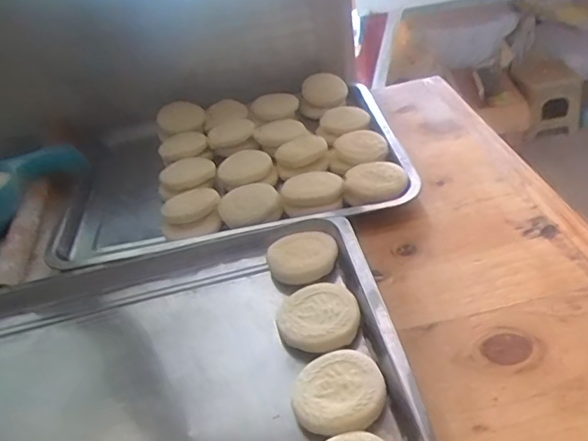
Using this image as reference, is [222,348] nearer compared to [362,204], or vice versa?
[222,348]

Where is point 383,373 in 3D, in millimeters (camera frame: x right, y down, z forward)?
(70, 119, 403)

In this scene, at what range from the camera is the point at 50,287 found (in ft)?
1.77

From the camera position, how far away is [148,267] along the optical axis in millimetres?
544

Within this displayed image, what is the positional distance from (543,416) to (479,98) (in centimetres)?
214.3

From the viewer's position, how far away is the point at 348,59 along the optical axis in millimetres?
1035

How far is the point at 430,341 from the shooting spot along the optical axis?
1.482ft

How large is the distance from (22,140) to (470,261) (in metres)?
0.81

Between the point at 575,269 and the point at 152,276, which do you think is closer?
the point at 575,269

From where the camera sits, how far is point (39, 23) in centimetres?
77.4

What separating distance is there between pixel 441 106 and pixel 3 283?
630 mm

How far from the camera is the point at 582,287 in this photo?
0.47 m

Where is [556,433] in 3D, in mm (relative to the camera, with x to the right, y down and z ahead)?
(192, 156, 377)

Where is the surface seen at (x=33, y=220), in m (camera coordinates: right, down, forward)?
(-0.328, 0.000, 0.652)

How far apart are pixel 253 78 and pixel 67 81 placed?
323 millimetres

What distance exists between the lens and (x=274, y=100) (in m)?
0.78

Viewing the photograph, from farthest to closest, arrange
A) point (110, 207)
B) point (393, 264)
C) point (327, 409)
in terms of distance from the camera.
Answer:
point (110, 207) > point (393, 264) > point (327, 409)

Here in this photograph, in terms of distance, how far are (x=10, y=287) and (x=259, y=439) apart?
31.5cm

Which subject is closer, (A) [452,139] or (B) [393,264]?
(B) [393,264]

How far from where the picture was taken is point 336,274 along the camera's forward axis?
50.2 centimetres

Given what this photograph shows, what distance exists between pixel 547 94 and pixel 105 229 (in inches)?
88.13

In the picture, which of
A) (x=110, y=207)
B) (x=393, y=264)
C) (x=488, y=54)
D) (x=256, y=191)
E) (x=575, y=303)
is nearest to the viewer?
(x=575, y=303)

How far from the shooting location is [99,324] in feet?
1.66
